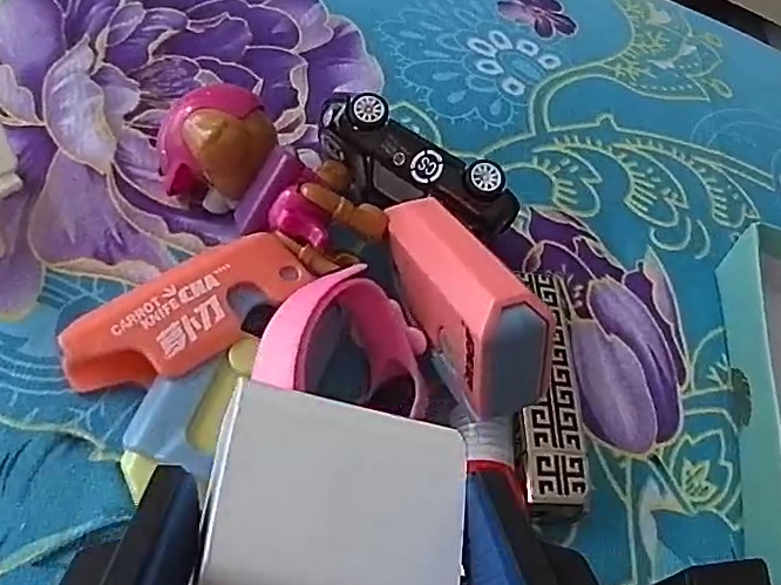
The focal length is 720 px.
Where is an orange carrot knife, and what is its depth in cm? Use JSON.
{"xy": [181, 324], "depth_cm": 18.3}
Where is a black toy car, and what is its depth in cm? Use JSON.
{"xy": [421, 174], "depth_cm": 22.4}
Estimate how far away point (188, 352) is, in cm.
18.0
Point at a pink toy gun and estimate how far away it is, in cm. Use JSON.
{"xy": [469, 288], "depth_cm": 17.0}
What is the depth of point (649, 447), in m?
0.21
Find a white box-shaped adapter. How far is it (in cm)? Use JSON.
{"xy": [325, 516], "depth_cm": 10.8}
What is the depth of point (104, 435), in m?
0.18
